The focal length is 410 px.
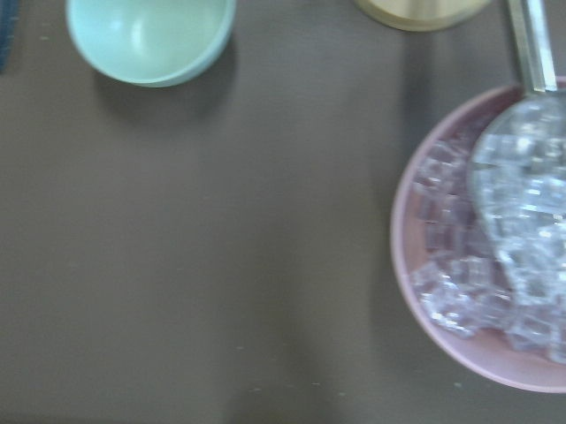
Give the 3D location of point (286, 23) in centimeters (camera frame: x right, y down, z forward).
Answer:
(0.3, -17.1, 37.2)

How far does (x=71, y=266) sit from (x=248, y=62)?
0.812ft

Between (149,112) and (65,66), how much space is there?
94mm

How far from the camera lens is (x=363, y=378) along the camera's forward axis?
0.352 meters

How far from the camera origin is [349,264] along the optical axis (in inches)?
14.06

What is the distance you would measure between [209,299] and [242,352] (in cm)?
5.6

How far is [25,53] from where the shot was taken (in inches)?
15.34

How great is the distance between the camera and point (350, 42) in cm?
36.7

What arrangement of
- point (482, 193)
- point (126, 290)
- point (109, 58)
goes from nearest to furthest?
point (482, 193) → point (109, 58) → point (126, 290)

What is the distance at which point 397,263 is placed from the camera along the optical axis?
26.0 cm

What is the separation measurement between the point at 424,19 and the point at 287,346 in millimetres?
308

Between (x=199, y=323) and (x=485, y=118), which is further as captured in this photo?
(x=199, y=323)

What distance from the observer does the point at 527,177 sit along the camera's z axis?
0.265 metres

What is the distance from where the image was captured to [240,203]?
36.7 cm

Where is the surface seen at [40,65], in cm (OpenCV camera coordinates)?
(-23.2, -13.8, 38.8)

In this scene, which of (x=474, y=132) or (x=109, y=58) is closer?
(x=474, y=132)

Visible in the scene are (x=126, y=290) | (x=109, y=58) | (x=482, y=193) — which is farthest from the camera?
(x=126, y=290)

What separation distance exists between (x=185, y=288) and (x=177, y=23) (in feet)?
0.791

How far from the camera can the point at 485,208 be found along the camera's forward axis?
0.268 m

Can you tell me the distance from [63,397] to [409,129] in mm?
394

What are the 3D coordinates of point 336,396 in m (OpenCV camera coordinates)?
(0.045, 0.161, 0.353)

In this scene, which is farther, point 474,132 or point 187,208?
point 187,208

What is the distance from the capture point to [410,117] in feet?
1.178
